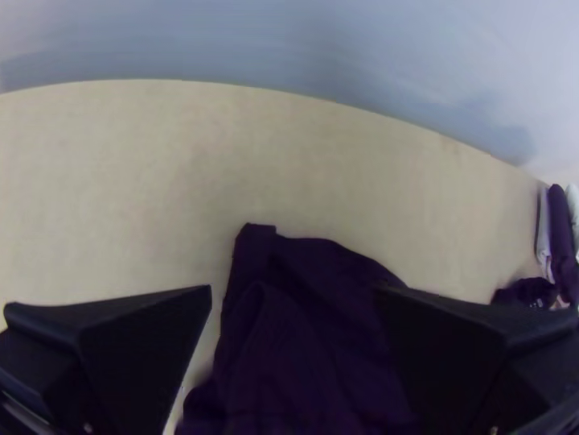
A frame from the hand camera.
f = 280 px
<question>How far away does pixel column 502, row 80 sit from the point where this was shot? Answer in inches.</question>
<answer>12.5 inches</answer>
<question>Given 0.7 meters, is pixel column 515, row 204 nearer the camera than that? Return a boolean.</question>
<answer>true</answer>
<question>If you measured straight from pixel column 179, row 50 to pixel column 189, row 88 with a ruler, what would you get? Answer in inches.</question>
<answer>6.1 inches</answer>
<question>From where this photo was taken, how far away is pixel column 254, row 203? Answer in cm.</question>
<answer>20.3 centimeters</answer>
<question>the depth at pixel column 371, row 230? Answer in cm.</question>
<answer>23.6 centimeters</answer>
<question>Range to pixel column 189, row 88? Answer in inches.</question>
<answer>7.8 inches</answer>
